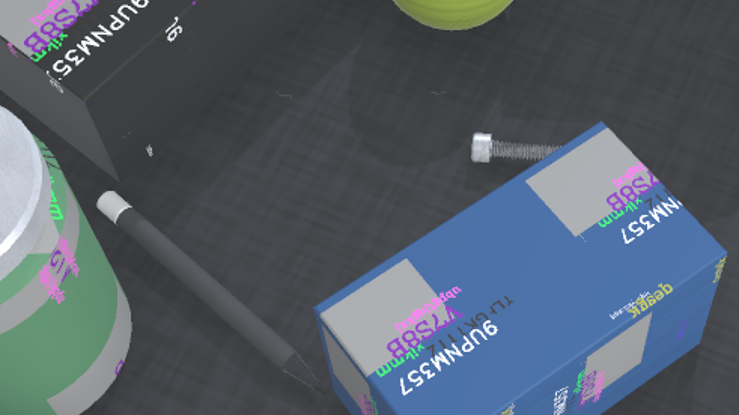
What's the distance from my viewpoint to the box near (520, 321)? Answer in cm.
~48.0 centimeters
Please tell me the depth of pixel (97, 163) as seen from the camera. Answer in cm.
~61.8 centimeters
I want to know how far the bolt near (489, 149) is from the camera. Answer in cm.
~59.9 centimeters
How far away from the viewer does pixel (653, 125) sit? Answer in cm.
~61.0 centimeters
Say the depth of pixel (188, 369). Answer in cm.
~56.8 centimeters
camera distance: pixel (389, 372) less than pixel (381, 203)? Return a boolean.
True
What's the length of the vector from pixel (381, 203) to the box near (520, 321)? Answer in cm.
~13.6 centimeters
